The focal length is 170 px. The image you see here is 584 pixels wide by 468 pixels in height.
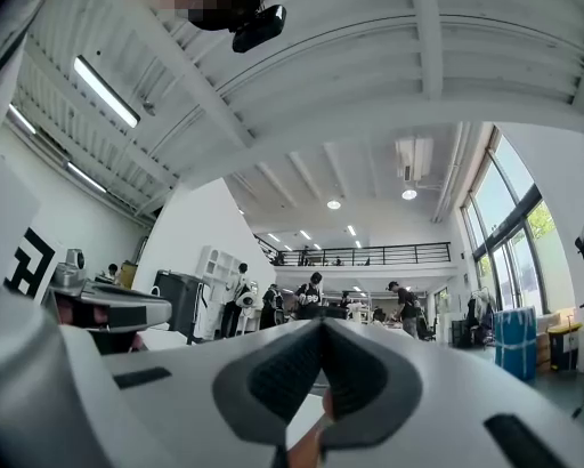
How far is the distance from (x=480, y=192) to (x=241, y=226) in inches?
289.17

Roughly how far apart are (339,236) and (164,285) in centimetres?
632.9

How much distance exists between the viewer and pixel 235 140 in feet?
6.051

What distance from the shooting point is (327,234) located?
7408 millimetres

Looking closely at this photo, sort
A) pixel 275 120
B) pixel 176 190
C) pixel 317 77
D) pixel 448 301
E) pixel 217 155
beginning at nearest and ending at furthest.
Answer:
1. pixel 317 77
2. pixel 275 120
3. pixel 217 155
4. pixel 176 190
5. pixel 448 301

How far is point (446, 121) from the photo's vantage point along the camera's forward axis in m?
0.968

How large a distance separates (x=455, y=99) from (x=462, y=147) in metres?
3.895

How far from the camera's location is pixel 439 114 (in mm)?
945

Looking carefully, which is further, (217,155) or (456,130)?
(456,130)

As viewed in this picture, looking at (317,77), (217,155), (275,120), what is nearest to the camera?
(317,77)

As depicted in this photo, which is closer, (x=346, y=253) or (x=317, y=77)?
(x=317, y=77)

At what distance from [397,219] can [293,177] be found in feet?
15.525

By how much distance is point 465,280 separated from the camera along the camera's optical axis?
3810 mm

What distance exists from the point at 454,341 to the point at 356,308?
5305mm

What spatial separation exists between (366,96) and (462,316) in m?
6.668

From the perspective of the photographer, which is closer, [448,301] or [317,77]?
[317,77]

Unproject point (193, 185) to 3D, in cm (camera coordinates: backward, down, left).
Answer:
(-271.2, -79.0, 165.2)

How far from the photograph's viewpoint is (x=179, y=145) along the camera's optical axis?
2240mm

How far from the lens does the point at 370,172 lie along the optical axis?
5863 mm

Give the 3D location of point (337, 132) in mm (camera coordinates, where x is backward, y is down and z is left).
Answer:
(-1428, -941, -390)

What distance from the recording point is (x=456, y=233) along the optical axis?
4501mm

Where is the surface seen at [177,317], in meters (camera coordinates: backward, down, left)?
(-2.000, 1.074, 1.536)

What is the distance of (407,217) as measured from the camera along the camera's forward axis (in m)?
6.126
